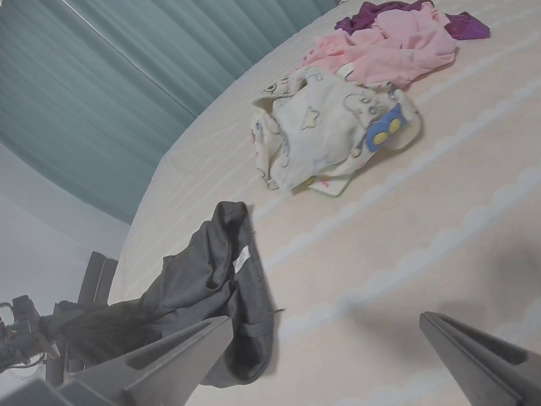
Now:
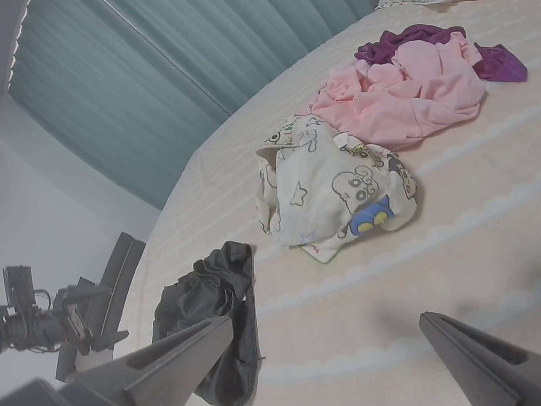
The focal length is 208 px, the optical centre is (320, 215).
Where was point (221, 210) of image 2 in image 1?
[205, 190]
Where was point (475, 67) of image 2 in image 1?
[445, 27]
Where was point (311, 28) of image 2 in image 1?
[277, 27]
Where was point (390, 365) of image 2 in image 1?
[438, 262]
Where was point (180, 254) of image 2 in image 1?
[161, 247]
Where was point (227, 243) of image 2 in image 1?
[220, 204]
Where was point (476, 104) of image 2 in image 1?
[452, 53]
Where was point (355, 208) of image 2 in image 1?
[368, 122]
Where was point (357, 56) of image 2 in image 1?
[337, 28]
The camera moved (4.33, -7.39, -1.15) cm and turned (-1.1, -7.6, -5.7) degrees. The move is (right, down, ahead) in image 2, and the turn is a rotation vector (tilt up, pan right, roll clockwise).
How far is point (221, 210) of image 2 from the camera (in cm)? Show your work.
In image 1: (205, 190)
Lens distortion: too large to triangulate
Depth by eye ≈ 45.9 cm
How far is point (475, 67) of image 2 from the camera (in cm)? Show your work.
In image 1: (445, 27)
Lens distortion: too large to triangulate
Depth by eye ≈ 20.0 cm
